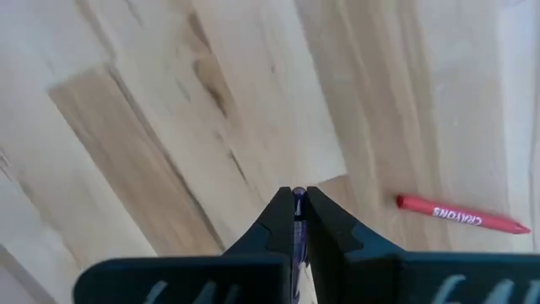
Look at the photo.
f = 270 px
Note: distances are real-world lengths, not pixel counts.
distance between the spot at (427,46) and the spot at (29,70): 20.0 centimetres
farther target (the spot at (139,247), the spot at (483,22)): The spot at (139,247)
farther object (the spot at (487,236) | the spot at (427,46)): The spot at (487,236)
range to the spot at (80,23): 12.9 centimetres
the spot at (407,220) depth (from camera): 17.4 centimetres
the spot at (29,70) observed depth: 13.6 centimetres
